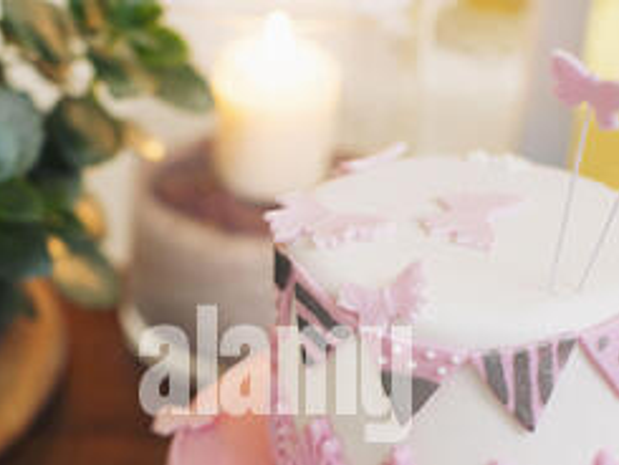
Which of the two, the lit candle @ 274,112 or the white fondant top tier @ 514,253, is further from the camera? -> When the lit candle @ 274,112 and the white fondant top tier @ 514,253 are compared by camera distance, the farther is the lit candle.
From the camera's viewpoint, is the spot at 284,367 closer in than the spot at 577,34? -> Yes
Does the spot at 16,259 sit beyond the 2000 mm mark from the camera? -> No
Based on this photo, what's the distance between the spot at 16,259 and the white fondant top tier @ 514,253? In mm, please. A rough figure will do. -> The actual distance between the spot at 16,259 and the white fondant top tier @ 514,253 is close to 249 mm.
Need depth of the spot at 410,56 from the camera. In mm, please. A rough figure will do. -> Along the camera's viewing axis, the spot at 410,56 is 1180 mm out.
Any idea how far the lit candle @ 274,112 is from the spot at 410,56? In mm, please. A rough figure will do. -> Measured in 3D, the distance from the lit candle @ 274,112 to the spot at 410,56 is 153 mm.
